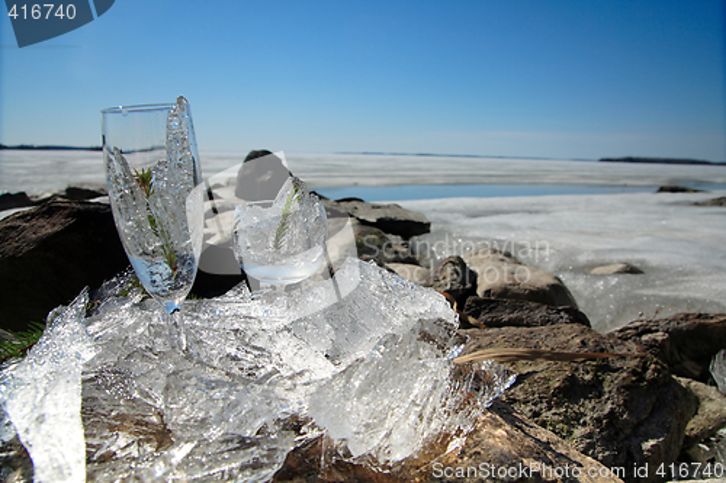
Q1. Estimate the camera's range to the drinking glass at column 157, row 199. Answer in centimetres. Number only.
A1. 42.9

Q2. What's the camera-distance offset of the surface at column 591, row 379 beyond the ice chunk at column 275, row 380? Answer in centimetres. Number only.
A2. 15.1

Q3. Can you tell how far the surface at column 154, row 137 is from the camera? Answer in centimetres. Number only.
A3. 42.6

